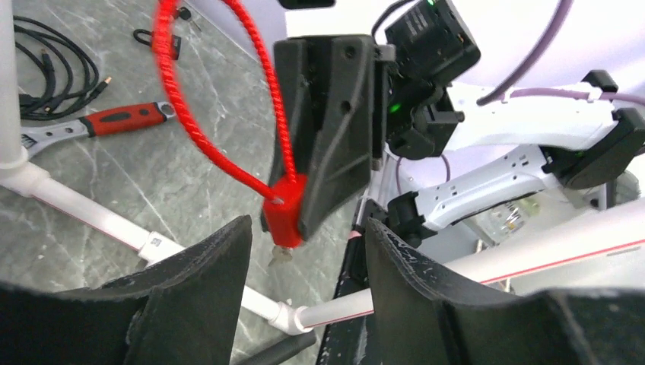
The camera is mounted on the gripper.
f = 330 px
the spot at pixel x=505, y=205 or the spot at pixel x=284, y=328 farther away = spot at pixel x=505, y=205
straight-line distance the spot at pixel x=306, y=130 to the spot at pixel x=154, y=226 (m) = 0.310
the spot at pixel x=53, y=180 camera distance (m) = 0.357
